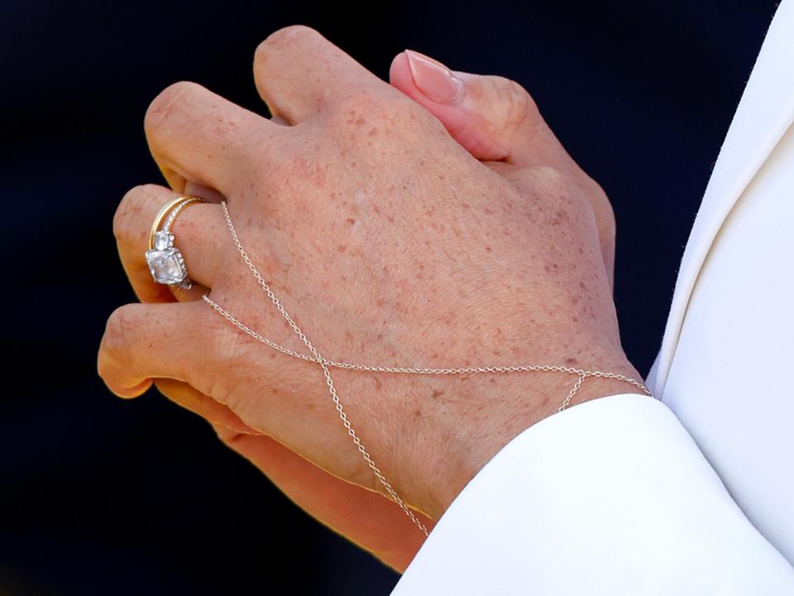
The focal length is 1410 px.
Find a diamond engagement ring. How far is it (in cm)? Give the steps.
Position in the image: (165, 247)
Endpoints: (165, 285), (171, 200)
Apparent span = √((171 − 165)² + (285 − 200)²) = 85 px
Actual span ≈ 2.0 cm
Distance = focal length × actual span / apparent span = 1410 × 2.0 / 85 = 33.2 cm
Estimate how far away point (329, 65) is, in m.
0.340
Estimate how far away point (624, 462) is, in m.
0.263
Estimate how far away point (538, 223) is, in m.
0.318
